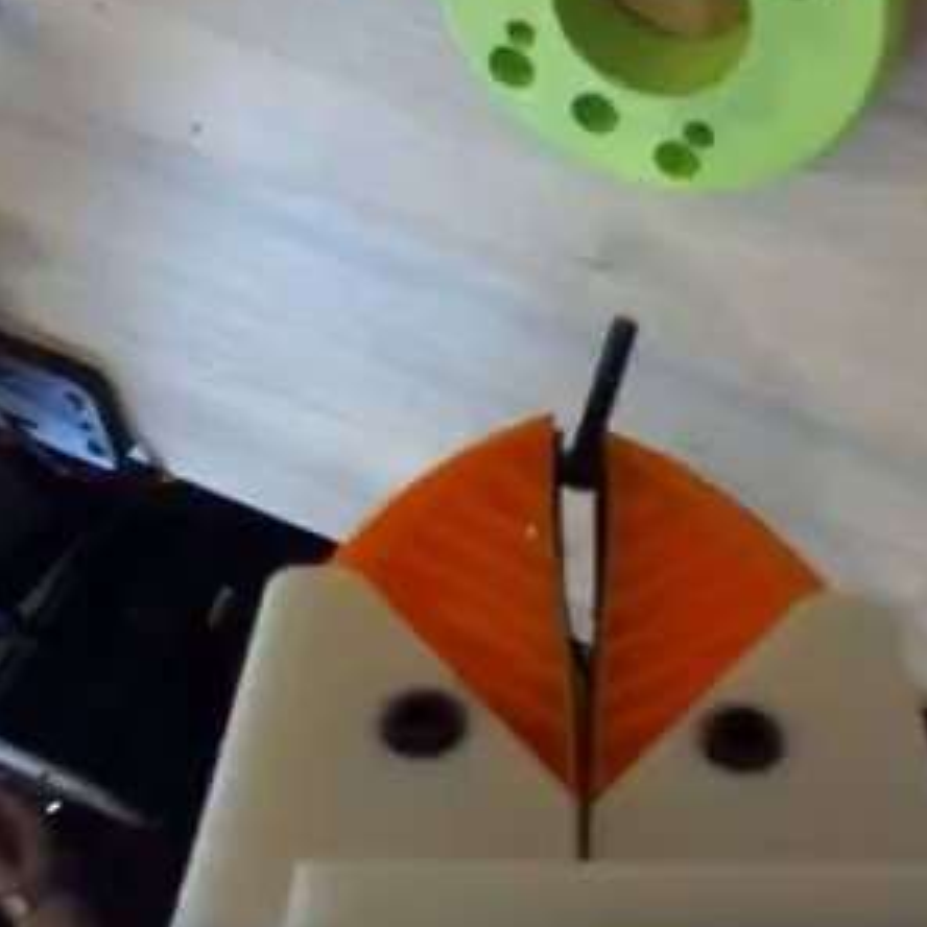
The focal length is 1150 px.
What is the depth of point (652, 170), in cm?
24.0
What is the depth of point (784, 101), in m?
0.21
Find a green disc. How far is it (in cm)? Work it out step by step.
Position in the image: (709, 108)
Edge pixels: (461, 46), (900, 46)
Apparent span = 900 - 461 = 439 px
Actual span ≈ 8.5 cm
Depth = focal length · actual span / apparent span = 1150 · 8.5 / 439 = 22.3 cm
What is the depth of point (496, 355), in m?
0.34
